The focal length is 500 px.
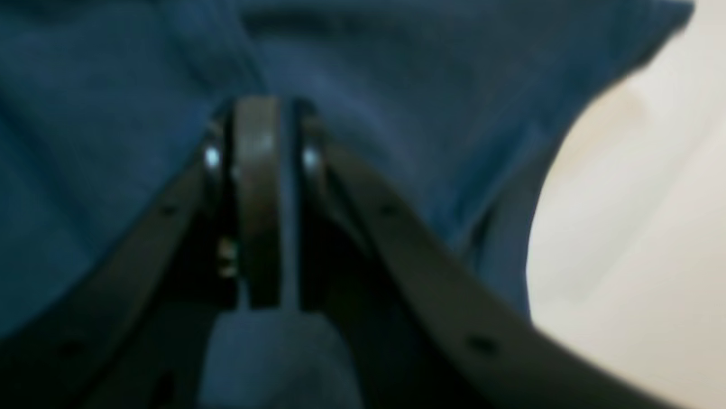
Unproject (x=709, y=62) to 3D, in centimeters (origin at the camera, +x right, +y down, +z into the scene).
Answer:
(17.3, -7.3, 27.6)

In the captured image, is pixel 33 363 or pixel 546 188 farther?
pixel 546 188

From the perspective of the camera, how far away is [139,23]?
0.147 meters

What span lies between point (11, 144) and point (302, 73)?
9.8cm

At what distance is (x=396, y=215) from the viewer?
8.4 centimetres

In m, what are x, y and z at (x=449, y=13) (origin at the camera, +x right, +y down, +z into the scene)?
(0.030, -0.068, 0.178)

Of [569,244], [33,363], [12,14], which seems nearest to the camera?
[33,363]

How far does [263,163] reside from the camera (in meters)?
0.095

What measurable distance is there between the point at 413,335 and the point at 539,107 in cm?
16.3

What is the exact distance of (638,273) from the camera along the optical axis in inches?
10.75

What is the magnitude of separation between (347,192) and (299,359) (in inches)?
4.87

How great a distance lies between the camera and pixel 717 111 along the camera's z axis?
28.3cm

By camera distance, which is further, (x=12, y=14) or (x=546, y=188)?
(x=546, y=188)

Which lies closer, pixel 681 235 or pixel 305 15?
pixel 305 15

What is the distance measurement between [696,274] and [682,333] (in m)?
0.032

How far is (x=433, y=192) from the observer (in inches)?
7.87

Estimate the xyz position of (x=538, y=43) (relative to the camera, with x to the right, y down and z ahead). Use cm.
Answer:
(6.6, -6.2, 19.8)

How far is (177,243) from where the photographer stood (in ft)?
0.242

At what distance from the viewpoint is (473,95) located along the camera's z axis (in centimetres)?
19.8

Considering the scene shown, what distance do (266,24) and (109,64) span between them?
0.173ft

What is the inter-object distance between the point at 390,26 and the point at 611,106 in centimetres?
13.4

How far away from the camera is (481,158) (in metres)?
0.205

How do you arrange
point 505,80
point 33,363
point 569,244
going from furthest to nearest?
point 569,244, point 505,80, point 33,363
